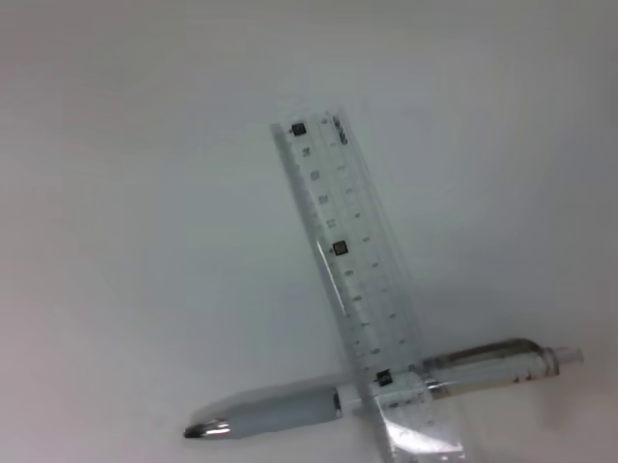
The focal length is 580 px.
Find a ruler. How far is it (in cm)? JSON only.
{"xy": [368, 288], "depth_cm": 22.4}
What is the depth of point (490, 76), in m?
0.241
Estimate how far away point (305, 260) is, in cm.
22.5
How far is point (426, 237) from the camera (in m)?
0.230
